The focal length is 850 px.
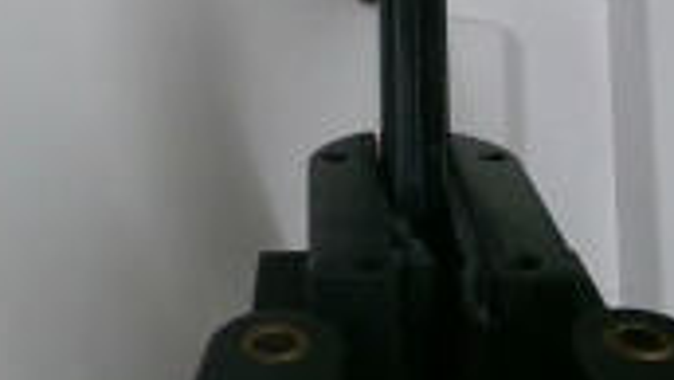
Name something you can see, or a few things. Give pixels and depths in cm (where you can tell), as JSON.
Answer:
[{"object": "lid", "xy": [52, 68]}, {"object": "thin black handle", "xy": [409, 29], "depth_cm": 9.3}]

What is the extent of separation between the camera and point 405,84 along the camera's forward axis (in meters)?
0.09

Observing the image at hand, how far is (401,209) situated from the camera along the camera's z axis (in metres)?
0.09

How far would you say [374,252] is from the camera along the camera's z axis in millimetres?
81

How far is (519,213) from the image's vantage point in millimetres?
88

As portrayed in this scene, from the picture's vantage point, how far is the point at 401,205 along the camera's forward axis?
94 mm
